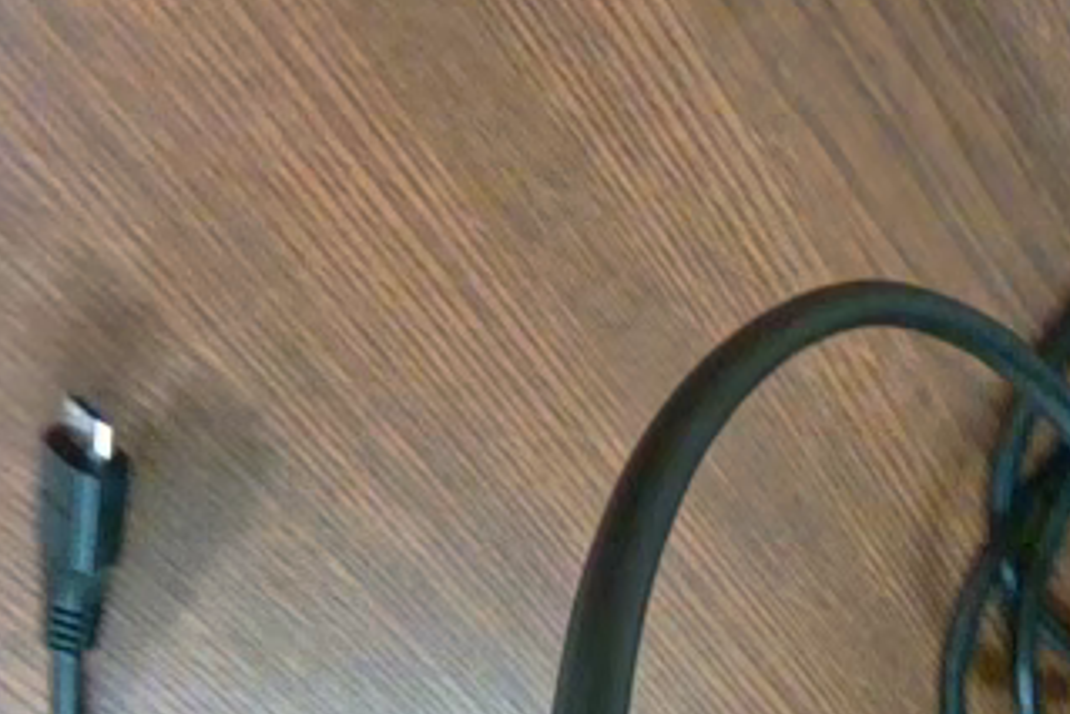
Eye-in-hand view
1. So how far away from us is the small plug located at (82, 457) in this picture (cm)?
18.0
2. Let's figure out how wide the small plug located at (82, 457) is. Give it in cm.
1.4
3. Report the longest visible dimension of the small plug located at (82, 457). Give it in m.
0.043
